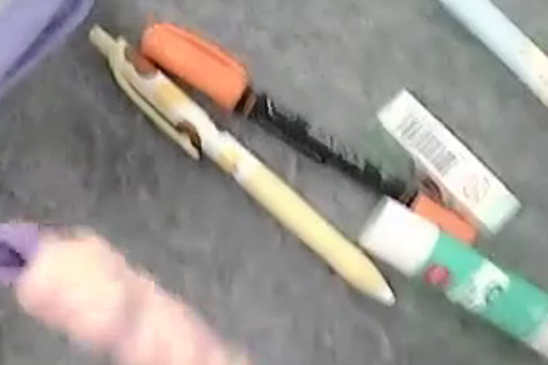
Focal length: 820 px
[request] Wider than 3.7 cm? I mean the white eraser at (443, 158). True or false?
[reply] false
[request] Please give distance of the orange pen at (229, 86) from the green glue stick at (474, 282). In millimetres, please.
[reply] 111 mm
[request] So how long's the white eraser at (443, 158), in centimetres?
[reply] 5.9 cm
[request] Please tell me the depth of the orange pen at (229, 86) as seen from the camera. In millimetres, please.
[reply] 295 mm
